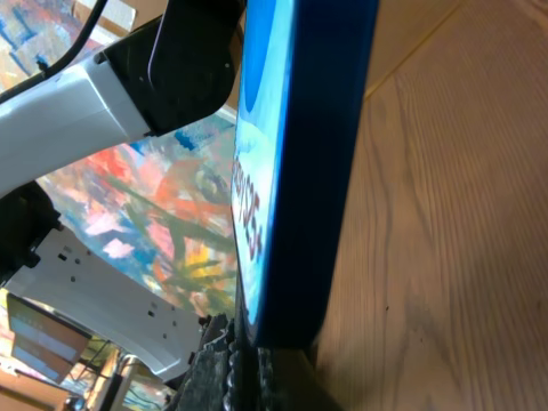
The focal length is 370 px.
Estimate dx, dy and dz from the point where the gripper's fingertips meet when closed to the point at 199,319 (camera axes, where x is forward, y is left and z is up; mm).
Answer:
(320, 76, -95)

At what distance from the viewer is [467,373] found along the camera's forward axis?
1.029 ft

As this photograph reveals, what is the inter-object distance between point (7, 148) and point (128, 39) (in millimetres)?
122

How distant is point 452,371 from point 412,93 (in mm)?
446

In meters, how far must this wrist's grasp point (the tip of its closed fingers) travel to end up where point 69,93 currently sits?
0.190

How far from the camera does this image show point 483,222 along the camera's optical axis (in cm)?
37.8

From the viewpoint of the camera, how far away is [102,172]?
104.2 centimetres

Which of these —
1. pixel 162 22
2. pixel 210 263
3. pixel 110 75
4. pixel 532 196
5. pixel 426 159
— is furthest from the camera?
pixel 210 263

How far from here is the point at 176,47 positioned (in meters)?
0.184

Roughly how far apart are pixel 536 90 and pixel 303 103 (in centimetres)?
46.7

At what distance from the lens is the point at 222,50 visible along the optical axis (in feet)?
0.623

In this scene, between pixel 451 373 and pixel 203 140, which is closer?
pixel 451 373

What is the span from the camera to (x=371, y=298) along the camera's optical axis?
456mm

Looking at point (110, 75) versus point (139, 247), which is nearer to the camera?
point (110, 75)

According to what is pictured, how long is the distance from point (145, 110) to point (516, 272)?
0.316 meters

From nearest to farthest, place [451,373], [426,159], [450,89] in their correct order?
[451,373], [426,159], [450,89]

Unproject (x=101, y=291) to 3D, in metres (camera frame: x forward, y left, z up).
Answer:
(0.345, 0.169, -0.084)

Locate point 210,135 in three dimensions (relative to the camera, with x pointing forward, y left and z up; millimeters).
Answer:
(903, 158, 173)

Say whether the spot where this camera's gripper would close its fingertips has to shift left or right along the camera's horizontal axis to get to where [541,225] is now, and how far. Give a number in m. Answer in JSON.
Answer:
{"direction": "right", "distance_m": 0.229}

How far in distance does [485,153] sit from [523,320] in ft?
0.627

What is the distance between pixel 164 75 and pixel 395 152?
0.454m

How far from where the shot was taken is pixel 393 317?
41.1cm

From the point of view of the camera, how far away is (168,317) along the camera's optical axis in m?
0.387

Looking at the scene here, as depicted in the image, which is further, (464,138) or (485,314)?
(464,138)

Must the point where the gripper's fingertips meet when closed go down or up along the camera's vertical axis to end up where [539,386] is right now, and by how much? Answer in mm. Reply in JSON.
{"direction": "down", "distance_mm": 88}

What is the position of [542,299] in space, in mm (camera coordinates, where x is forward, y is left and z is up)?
(296, -199, -70)

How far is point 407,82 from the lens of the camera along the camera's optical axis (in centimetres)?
66.0
